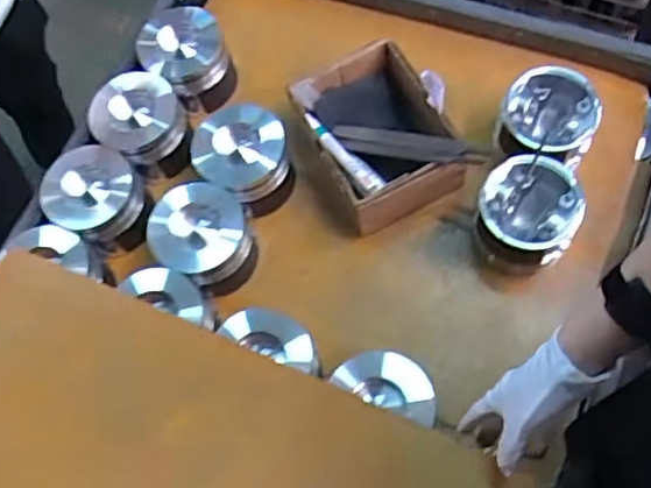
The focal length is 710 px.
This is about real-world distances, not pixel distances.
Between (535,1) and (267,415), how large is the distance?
3.522 feet

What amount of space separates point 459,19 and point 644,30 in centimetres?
55.1

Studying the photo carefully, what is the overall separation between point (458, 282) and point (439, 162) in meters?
0.148

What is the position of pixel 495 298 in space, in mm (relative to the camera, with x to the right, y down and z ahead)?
(204, 65, 852)

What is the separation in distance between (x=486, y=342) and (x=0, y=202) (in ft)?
2.807

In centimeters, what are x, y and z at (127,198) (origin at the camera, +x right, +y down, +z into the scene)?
(-25.3, -5.8, 90.4)

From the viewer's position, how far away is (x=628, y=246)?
34.02 inches

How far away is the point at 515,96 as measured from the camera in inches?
33.29

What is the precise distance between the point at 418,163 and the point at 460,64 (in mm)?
231

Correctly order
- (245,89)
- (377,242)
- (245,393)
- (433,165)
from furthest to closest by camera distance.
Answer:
(245,89), (377,242), (433,165), (245,393)

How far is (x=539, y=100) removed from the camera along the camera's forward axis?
0.873 meters

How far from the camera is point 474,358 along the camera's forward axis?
859 mm

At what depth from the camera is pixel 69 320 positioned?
0.784 meters

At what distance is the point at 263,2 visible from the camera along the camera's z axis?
107.4 cm

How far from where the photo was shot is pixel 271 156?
0.906 metres

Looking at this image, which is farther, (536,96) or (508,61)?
(508,61)

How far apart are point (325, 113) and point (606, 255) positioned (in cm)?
39.6

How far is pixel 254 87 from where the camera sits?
1.081m

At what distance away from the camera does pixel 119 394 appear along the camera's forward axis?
0.736 meters

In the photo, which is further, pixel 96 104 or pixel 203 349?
pixel 96 104

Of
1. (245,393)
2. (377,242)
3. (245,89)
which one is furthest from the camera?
(245,89)

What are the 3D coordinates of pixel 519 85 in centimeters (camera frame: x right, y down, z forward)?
(23.2, -18.9, 84.3)

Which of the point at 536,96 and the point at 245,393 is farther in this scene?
the point at 536,96
